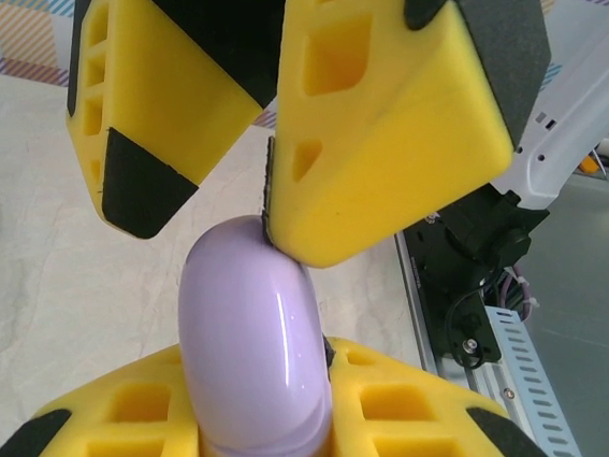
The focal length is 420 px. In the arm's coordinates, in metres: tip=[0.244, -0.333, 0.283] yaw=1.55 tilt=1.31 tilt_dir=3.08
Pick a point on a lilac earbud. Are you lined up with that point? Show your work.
Lilac earbud: pixel (247, 313)
Where the gripper would land if lowered vertically: (268, 364)
Error right in the image: about -0.010 m
Error up in the image: about -0.012 m, after correcting for the viewing angle (in raw pixels, the point is above the landing spot)
Image right, in the arm's axes = (cos(yaw), sin(yaw)) = (cos(1.55), sin(1.55)) = (0.021, 1.000)
Image up, in the arm's axes = (-sin(yaw), cos(yaw)) = (-1.000, 0.021)
Move = error right * image right + error up * image up = -0.010 * (0.021, 1.000) + (-0.012) * (-1.000, 0.021) = (0.012, -0.010) m
New position = tip + move = (0.244, -0.333) + (0.012, -0.010) = (0.256, -0.343) m
Distance to move = sqrt(0.012^2 + (-0.010)^2) = 0.016 m
Lined up (within 0.02 m)? 0.016 < 0.02, so yes
